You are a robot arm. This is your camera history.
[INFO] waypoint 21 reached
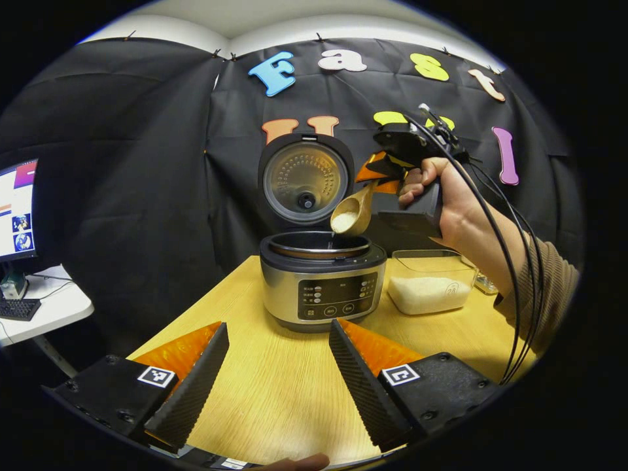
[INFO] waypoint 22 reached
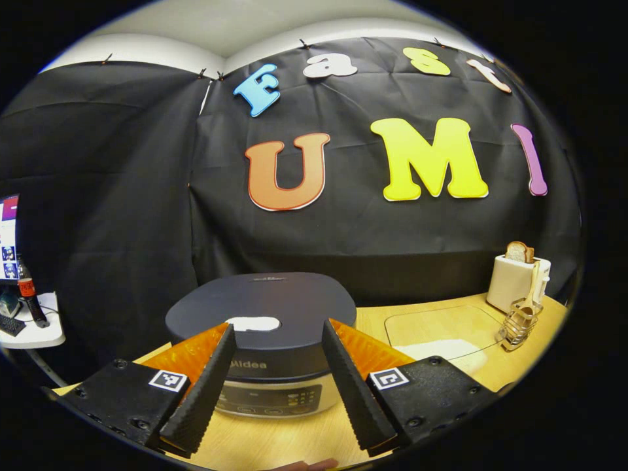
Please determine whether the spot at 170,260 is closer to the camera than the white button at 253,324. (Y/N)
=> N
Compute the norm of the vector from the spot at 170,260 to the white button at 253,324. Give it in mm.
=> Around 630 mm, point to point.
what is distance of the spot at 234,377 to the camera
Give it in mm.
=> Somewhere near 123 mm.
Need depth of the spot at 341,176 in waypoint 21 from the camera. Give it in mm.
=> 434 mm.
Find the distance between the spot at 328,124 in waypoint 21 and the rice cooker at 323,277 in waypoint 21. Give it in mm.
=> It's about 649 mm.
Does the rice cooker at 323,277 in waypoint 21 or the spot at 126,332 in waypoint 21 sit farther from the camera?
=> The spot at 126,332 in waypoint 21, by depth.
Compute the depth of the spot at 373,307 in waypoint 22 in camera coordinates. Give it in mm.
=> Depth: 538 mm.
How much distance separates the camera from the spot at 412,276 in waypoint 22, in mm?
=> 506 mm.
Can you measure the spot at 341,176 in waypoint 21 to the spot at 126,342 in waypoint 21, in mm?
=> approx 987 mm
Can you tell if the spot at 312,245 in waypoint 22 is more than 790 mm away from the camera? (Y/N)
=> N
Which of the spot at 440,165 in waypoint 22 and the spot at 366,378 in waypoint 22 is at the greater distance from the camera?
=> the spot at 440,165 in waypoint 22
